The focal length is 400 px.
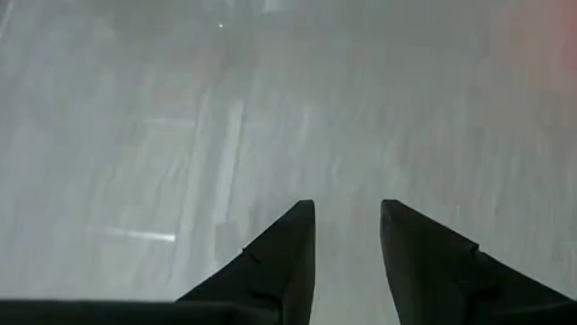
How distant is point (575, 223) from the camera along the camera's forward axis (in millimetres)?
320

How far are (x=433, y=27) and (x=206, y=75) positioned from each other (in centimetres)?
20.1

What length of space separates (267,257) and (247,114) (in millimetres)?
265

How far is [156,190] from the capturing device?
0.319m

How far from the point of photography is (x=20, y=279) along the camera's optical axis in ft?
1.009

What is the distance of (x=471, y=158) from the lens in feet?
1.074

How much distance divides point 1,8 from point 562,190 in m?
0.490

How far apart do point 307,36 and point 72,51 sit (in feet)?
0.630

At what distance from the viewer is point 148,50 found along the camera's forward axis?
0.335 meters

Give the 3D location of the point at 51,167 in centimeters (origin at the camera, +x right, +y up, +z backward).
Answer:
(-18.2, -0.4, -32.0)

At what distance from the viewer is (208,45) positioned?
33.7 cm

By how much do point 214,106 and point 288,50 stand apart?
0.079m

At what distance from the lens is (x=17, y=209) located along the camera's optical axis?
315 millimetres

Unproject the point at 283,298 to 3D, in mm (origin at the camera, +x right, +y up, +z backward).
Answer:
(-1, -20, -59)

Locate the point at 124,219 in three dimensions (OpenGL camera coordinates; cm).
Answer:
(-12.5, -4.3, -31.5)

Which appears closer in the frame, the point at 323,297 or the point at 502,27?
the point at 323,297

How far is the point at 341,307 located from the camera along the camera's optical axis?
30.9 centimetres

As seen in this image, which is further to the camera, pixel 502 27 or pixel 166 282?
pixel 502 27

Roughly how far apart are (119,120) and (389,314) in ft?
0.861

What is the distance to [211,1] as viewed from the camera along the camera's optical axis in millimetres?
342
